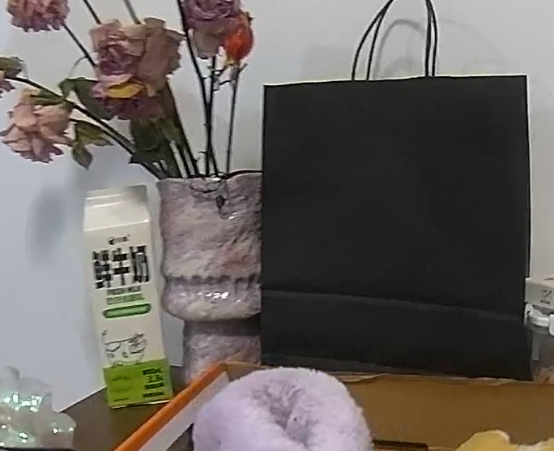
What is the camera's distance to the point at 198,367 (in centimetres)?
62.9

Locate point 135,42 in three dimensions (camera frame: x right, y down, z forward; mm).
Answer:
(-122, -164, 504)

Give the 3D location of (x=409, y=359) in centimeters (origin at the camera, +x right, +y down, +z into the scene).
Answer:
(11.9, 11.8, 52.2)

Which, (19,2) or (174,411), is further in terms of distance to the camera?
(19,2)

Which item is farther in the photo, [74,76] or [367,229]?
[74,76]

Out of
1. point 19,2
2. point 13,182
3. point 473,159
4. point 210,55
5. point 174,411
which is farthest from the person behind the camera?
point 13,182

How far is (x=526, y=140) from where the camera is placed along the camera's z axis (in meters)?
0.453

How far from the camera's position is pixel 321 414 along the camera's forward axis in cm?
13.6

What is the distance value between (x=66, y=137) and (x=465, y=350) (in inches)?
16.93

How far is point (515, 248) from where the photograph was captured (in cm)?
46.7

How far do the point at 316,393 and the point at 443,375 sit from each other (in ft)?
1.310

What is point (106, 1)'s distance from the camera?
774 millimetres

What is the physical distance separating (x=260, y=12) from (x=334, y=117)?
0.711ft

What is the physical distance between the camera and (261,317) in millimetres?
585

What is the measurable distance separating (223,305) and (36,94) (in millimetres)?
287

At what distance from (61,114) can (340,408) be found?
51.1cm

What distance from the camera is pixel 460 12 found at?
0.580 metres

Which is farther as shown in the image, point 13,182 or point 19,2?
point 13,182

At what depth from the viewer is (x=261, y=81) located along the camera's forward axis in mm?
687

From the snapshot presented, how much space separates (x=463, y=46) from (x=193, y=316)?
1.285 feet

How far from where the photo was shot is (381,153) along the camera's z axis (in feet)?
1.716

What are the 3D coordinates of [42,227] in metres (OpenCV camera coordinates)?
(-0.357, -0.009, 0.877)

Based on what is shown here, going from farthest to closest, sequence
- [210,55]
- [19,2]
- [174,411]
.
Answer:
[19,2] → [210,55] → [174,411]
